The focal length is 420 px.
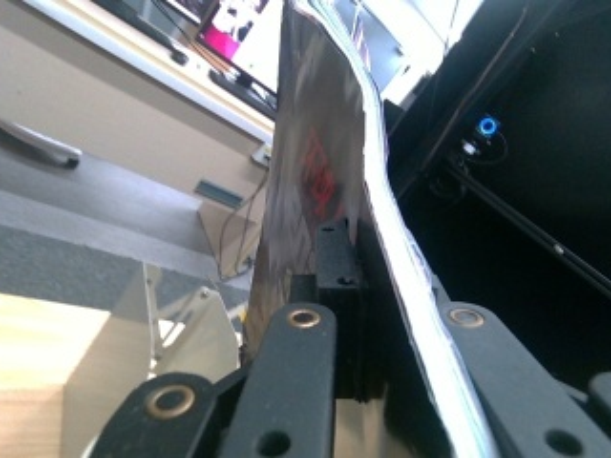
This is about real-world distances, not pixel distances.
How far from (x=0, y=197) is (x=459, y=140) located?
5.661 ft

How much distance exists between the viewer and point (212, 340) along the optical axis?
1.409ft

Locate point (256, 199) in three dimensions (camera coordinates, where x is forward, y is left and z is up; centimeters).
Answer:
(185.5, 21.5, 13.2)

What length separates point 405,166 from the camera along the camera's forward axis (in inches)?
67.29

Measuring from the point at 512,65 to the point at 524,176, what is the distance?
16.65 inches

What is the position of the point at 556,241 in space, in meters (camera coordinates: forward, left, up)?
(1.271, -0.787, -0.039)

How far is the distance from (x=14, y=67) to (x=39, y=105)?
0.124m

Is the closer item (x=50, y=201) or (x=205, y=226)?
(x=50, y=201)

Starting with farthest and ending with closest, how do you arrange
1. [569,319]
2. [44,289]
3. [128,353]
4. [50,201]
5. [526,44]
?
[50,201] > [526,44] > [44,289] > [569,319] > [128,353]

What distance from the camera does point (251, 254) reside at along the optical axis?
6.693ft

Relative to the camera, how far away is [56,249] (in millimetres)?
1483

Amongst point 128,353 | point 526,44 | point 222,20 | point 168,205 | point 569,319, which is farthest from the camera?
point 168,205

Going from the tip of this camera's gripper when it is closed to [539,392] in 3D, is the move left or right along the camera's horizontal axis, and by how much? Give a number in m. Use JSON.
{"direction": "right", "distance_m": 0.018}

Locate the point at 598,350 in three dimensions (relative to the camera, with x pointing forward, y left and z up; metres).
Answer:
(1.129, -0.821, -0.339)

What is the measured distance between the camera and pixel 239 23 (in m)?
1.842

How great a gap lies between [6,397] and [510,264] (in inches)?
54.53

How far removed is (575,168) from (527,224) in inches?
8.95

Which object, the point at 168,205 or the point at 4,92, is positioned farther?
the point at 168,205

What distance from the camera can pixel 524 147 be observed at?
4.753 ft

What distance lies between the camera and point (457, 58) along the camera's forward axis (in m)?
1.626

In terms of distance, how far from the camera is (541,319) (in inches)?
49.65

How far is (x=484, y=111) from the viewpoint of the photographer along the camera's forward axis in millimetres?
1575

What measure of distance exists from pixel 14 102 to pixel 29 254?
487 millimetres

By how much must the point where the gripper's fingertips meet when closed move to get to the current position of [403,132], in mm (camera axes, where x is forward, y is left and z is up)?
(1569, -390, 402)

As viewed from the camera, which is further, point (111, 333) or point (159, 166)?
point (159, 166)

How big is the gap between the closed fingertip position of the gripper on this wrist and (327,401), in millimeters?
62

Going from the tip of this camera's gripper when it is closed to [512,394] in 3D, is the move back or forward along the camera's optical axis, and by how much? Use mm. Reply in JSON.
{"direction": "back", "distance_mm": 59}
